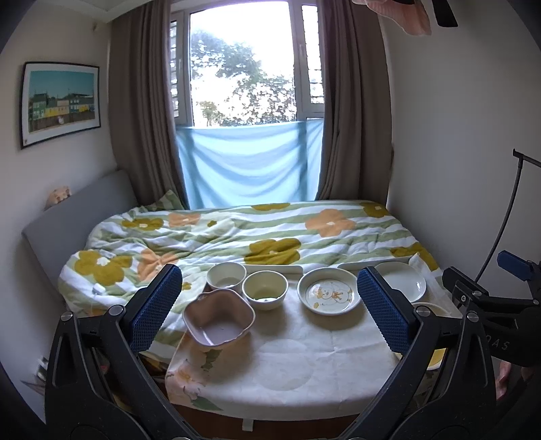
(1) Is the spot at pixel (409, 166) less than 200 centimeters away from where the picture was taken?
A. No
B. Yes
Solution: B
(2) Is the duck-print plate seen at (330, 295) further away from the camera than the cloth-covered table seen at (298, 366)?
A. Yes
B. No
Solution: A
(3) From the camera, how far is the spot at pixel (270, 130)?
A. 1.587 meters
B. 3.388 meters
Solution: A
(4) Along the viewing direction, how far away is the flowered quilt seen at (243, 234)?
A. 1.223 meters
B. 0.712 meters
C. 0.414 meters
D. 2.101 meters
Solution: A
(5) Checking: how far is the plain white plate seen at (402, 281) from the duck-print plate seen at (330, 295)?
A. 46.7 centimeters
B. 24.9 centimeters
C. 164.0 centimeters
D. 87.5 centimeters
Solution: B
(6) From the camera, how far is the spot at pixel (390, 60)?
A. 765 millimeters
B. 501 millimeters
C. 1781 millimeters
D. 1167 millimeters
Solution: D
